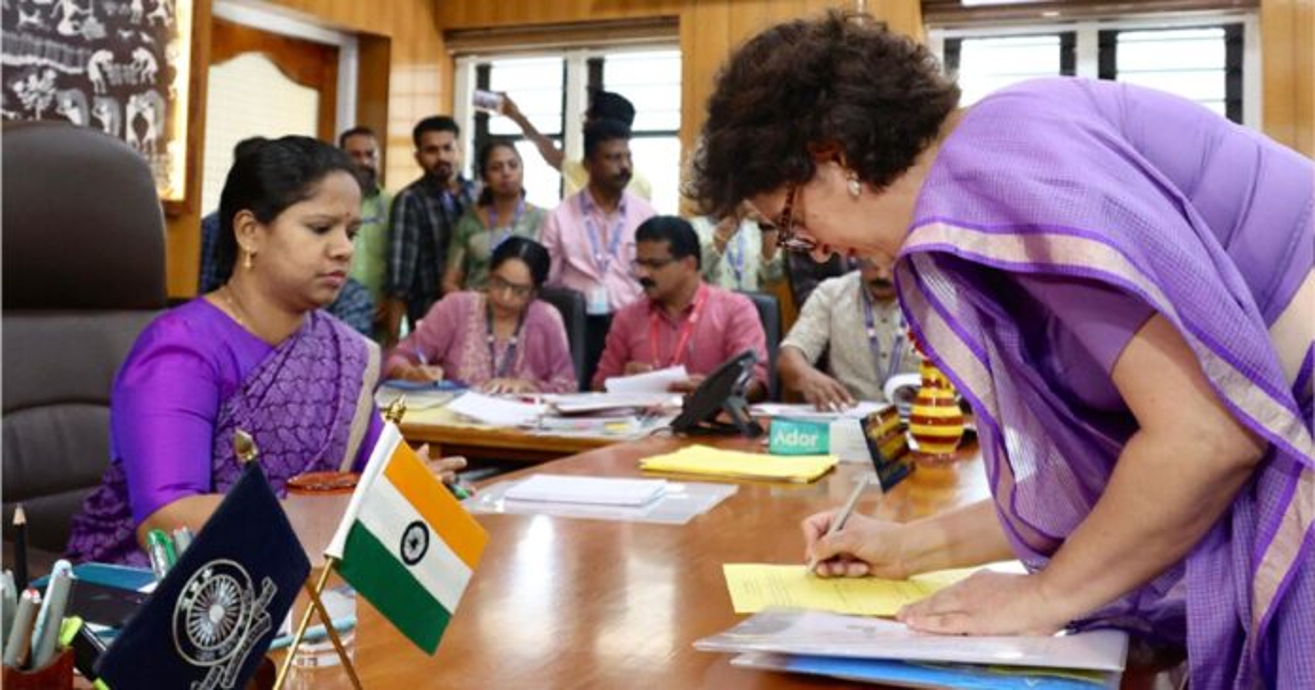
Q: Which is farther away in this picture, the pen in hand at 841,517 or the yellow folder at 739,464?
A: yellow folder
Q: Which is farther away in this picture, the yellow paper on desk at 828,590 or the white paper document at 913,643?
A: yellow paper on desk
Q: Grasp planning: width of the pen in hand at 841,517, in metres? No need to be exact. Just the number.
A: 0.01
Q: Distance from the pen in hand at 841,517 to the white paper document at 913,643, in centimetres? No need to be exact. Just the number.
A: 34
